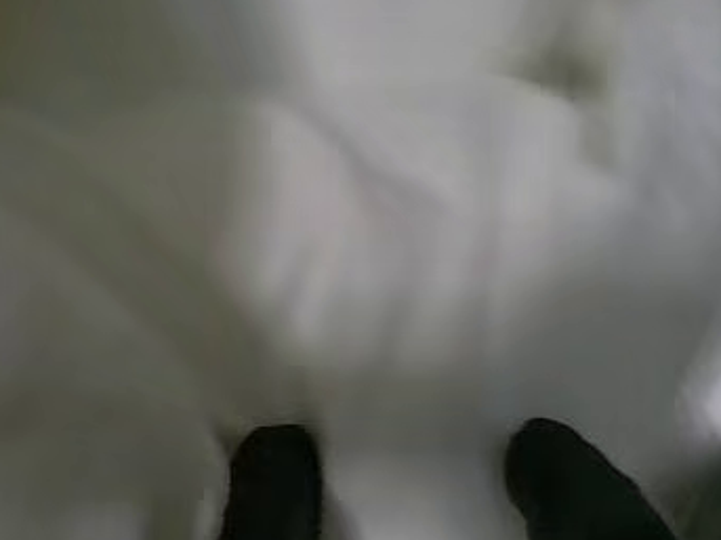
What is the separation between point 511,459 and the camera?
112 millimetres

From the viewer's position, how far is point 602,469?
0.317 feet

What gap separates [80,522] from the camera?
0.062 m

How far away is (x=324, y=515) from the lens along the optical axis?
4.03 inches

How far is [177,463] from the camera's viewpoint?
7.8cm
